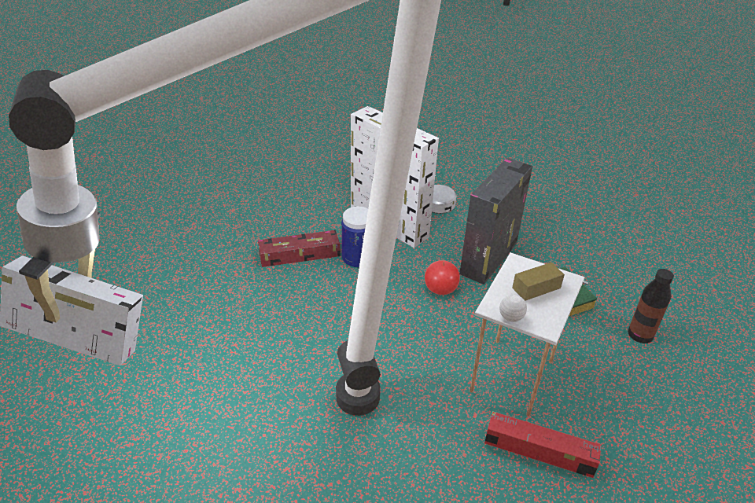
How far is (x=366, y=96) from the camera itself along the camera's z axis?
6.904 ft

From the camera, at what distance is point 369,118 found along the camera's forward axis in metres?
1.428

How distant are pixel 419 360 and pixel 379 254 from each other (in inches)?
14.91

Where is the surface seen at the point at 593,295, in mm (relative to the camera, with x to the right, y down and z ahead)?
(450, 93, 1355)

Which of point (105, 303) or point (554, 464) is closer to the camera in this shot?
point (105, 303)

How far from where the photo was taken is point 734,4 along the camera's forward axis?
289.6cm

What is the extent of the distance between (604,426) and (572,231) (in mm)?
566

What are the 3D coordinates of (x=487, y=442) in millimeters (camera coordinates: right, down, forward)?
(187, 324, 1101)

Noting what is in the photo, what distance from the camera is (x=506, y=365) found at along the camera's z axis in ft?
4.074

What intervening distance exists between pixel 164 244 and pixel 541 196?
94.2 cm

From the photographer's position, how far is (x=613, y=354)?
4.168 ft

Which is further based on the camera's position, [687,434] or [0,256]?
[0,256]

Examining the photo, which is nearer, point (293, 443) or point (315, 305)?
point (293, 443)

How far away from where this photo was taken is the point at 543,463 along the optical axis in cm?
107.9

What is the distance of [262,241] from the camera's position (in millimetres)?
1450

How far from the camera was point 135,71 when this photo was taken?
66.6 centimetres

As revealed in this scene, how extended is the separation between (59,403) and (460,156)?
3.869ft
